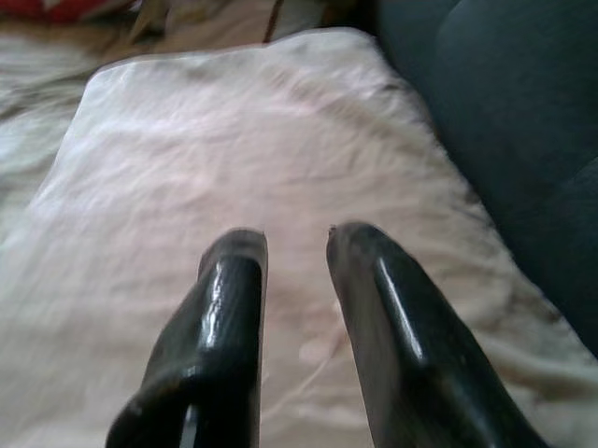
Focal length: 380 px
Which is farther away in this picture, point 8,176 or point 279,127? Point 8,176
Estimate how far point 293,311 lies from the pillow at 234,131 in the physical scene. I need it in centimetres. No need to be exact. Approx. 17 cm
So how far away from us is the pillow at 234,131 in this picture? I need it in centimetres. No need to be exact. Approx. 31 cm
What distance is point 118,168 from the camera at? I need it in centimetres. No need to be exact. Approx. 29 cm
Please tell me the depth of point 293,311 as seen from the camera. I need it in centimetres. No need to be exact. Approx. 19 cm
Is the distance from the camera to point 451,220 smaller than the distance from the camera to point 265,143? Yes
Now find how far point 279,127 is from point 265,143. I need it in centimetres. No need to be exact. Approx. 2 cm
